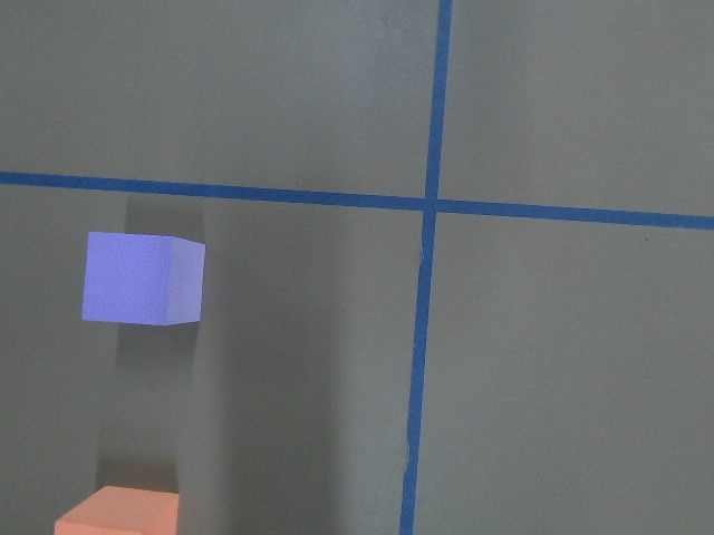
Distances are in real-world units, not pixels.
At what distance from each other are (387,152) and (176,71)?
183 millimetres

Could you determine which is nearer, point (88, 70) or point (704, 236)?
point (704, 236)

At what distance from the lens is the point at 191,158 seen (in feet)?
1.354

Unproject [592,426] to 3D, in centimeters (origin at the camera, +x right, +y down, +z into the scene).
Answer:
(17.9, 12.2, 39.0)

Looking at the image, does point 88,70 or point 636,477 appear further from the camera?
point 88,70

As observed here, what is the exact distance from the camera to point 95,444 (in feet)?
1.341

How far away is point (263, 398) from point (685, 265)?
339mm

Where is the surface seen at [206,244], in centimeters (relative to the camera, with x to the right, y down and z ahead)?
(-12.0, -1.7, 41.0)

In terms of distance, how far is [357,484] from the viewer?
39.7cm

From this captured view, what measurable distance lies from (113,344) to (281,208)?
17.3 cm

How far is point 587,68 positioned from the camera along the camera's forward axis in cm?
39.8

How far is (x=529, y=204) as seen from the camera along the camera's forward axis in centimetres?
39.7

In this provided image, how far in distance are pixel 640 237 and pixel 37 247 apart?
47.7 centimetres

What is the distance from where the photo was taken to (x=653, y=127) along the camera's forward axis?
1.293 ft

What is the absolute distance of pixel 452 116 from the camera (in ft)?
1.320

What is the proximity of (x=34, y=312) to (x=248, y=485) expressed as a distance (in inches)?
8.73

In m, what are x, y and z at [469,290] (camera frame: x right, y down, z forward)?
(0.086, 0.019, 0.398)

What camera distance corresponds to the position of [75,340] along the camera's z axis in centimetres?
41.2

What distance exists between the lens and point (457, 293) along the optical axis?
1.307 ft

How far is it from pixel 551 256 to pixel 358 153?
0.170 metres
